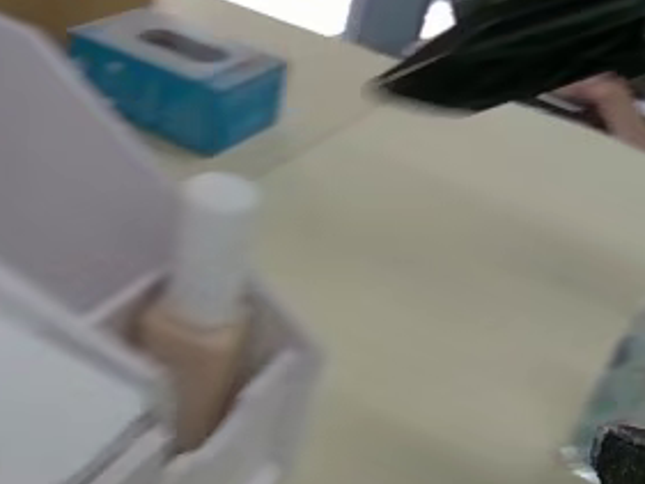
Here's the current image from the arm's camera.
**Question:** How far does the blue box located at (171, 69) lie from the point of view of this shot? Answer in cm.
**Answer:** around 55.5 centimeters

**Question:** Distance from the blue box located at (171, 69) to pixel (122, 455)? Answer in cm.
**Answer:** around 39.8 centimeters

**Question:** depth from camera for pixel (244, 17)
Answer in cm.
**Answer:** around 81.8 centimeters

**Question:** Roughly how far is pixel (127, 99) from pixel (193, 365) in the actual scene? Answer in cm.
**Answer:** around 32.8 centimeters

